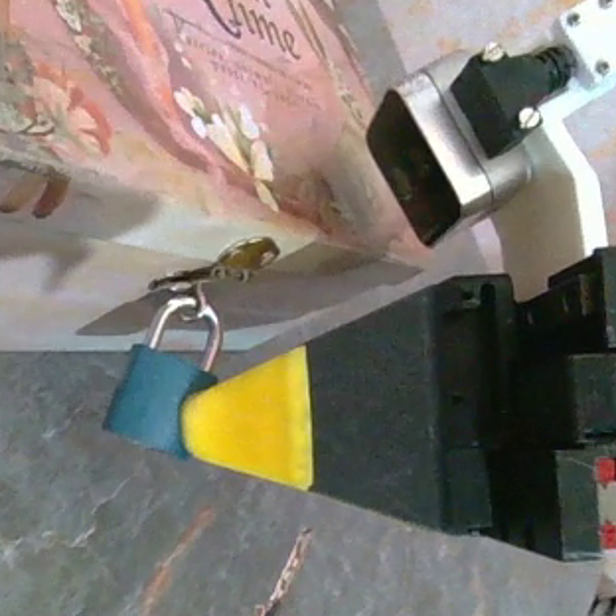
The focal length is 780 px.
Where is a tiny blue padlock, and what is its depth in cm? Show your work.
Position in the image: (153, 397)
Opposite edges: (128, 353), (213, 384)
Span in the image = √((213 - 128)² + (384 - 353)²) = 90 px
True span ≈ 2.3 cm
Distance = focal length · true span / span in the image = 780 · 2.3 / 90 = 19.9 cm
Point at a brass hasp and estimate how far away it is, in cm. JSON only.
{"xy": [230, 261], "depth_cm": 19.3}
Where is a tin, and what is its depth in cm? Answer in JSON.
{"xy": [48, 83], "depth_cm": 13.6}
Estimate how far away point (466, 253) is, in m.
0.673
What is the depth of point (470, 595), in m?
0.428
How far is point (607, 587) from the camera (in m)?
0.721
